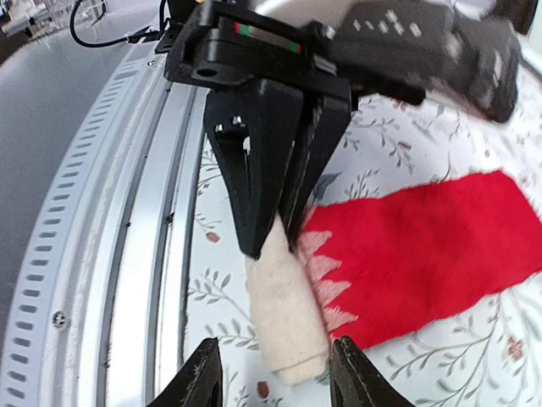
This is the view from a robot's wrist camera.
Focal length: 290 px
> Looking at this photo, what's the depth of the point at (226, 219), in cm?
That's 17.0cm.
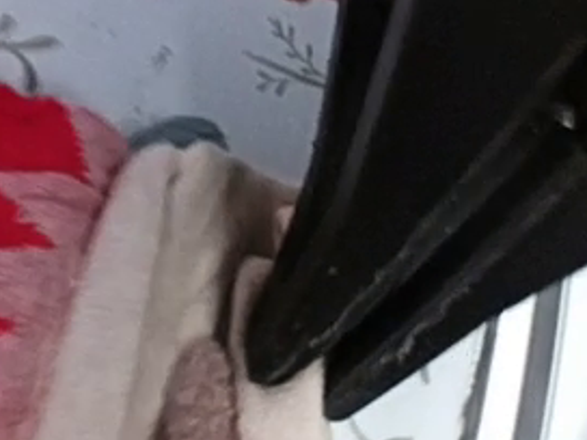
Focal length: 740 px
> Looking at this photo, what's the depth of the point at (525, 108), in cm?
That's 7.8cm.
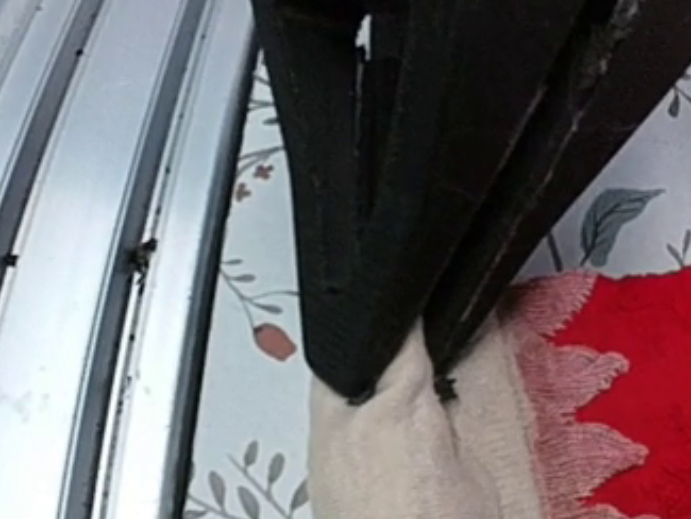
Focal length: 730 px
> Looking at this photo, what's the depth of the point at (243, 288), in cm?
That's 13.9cm.
